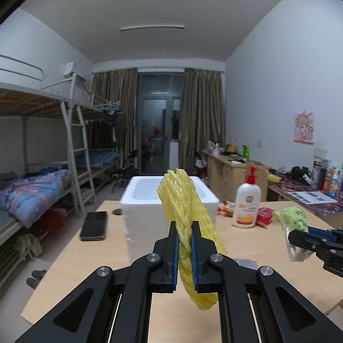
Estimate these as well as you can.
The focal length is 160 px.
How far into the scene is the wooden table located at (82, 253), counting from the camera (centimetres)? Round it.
around 32 centimetres
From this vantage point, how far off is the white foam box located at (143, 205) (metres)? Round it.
around 0.26 metres
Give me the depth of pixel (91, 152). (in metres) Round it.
around 3.34 metres
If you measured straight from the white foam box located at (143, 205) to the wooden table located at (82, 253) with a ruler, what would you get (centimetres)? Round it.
around 24 centimetres
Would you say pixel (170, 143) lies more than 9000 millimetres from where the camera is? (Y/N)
N
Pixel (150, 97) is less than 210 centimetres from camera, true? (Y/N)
N
